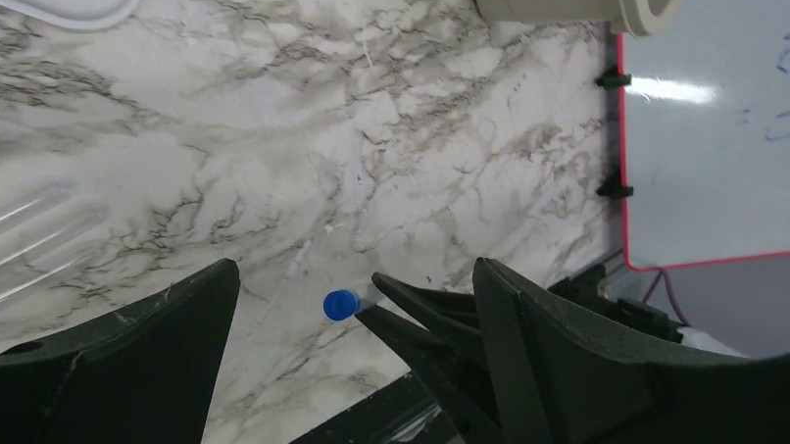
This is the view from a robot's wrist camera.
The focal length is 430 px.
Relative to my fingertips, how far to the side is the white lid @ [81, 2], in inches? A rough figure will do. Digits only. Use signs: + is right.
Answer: -5
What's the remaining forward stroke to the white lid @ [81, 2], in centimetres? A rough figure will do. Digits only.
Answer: 13
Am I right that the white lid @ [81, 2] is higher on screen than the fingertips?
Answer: yes
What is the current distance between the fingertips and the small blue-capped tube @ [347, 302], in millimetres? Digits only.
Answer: 40
